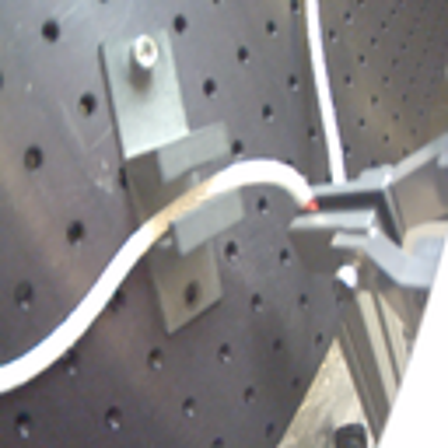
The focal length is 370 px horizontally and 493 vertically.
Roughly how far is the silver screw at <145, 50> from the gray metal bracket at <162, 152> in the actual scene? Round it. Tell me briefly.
4 centimeters
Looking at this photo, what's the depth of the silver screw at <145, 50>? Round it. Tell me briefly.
It's about 13 centimeters away.
